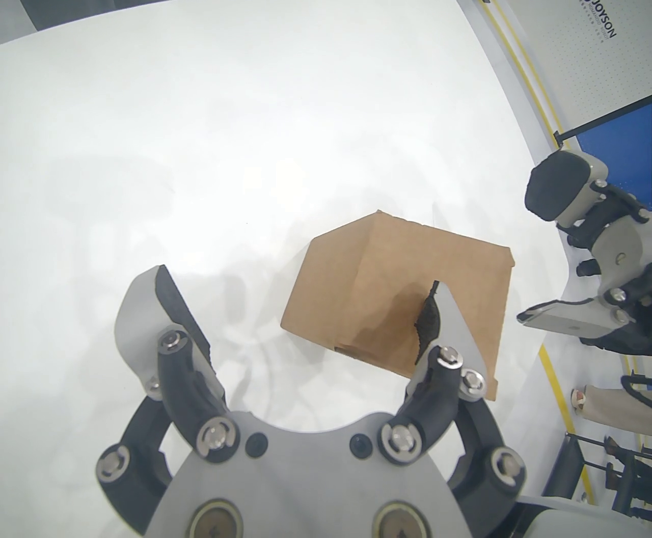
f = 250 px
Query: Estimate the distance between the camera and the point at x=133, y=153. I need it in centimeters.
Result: 15.4 cm.
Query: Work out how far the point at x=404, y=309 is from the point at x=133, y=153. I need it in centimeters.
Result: 19.3 cm.
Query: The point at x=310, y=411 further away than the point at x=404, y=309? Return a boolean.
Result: True
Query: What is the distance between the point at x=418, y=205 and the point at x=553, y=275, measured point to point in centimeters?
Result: 37.8 cm.
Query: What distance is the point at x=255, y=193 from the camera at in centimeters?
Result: 19.0 cm.
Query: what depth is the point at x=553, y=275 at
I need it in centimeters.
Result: 43.2 cm.
